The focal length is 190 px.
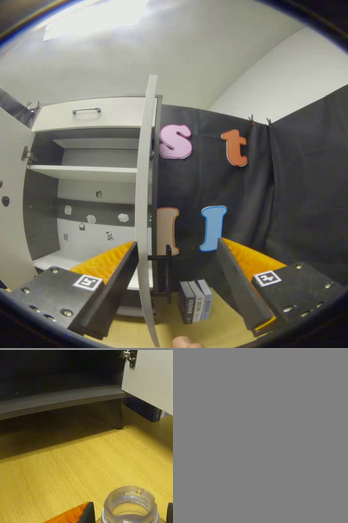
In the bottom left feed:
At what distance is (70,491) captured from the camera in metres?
0.293

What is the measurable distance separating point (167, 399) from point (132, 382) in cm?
10.2

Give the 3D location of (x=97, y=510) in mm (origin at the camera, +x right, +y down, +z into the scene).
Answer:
(12, 127, 257)

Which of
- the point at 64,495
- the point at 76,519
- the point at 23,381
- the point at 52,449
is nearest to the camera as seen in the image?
the point at 76,519

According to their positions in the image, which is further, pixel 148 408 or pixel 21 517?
pixel 148 408

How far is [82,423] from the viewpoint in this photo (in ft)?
1.605

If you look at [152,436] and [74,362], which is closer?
[152,436]

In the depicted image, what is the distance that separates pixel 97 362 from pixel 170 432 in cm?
32.2

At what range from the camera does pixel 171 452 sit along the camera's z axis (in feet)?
1.253

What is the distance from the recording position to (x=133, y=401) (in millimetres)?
551

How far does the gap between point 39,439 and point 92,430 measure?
135 mm

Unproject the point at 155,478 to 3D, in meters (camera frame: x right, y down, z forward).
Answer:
(0.125, 0.090, 0.314)

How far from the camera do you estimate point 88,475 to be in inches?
12.82

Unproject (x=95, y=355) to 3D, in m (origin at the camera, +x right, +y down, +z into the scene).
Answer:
(0.014, -0.285, 0.519)

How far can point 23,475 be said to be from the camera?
325 millimetres

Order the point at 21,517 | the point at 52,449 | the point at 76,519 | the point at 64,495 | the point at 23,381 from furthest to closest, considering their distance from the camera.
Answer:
the point at 23,381 > the point at 52,449 > the point at 64,495 > the point at 21,517 > the point at 76,519

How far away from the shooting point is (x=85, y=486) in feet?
0.995

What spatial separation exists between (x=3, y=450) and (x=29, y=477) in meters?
0.117

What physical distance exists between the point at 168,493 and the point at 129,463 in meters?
0.103

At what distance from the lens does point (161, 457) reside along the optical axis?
368 mm

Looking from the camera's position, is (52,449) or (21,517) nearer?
(21,517)

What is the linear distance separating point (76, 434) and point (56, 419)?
0.098 m

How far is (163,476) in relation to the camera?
318 millimetres
